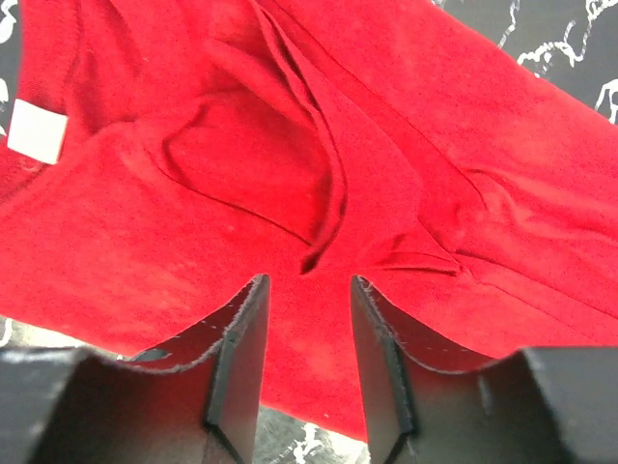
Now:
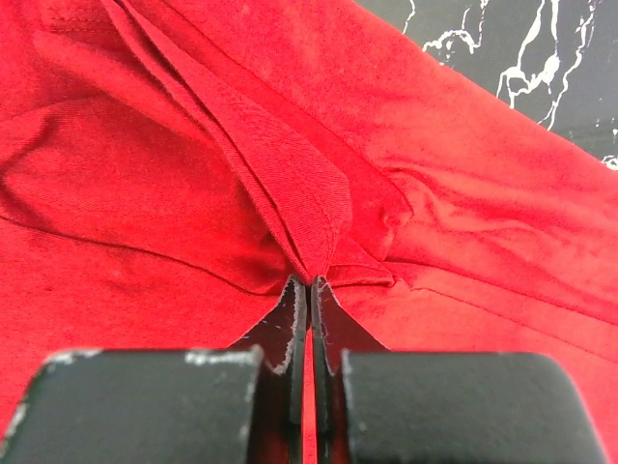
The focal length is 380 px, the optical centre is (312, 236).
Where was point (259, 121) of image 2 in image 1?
[357, 117]
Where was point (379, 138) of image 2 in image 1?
[463, 141]
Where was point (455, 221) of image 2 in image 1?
[531, 226]
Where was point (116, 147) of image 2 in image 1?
[244, 130]
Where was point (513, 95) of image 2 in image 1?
[615, 108]
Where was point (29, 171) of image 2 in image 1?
[184, 143]
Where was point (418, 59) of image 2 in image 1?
[511, 71]
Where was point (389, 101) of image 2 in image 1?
[477, 107]
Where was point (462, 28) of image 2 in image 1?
[563, 42]
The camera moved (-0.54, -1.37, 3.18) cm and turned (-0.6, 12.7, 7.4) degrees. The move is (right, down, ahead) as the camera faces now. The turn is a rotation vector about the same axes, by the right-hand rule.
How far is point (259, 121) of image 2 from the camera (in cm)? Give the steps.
Match in image 1: (357, 117)
Lens distortion: small
Corrected for the turn = (357, 117) rotated by (0.6, -12.7, -7.4) degrees = (257, 113)
Parallax in y = 113 − 121 = -8 px, too small to triangulate
Estimated depth ≈ 15.4 cm
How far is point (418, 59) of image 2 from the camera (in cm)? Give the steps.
Match in image 1: (511, 71)
Lens distortion: small
Corrected for the turn = (511, 71) rotated by (0.6, -12.7, -7.4) degrees = (394, 62)
Parallax in x = 394 − 418 = -24 px
Pixels from centre = 394 − 312 = 82 px
Depth = (focal length × move right − pixels from centre × move ahead) / parallax = (380 × (-0.54) − 82 × 3.18) / (-24) = (-205.2 − 260.76) / (-24) = -465.96 / (-24) = 19.4 cm
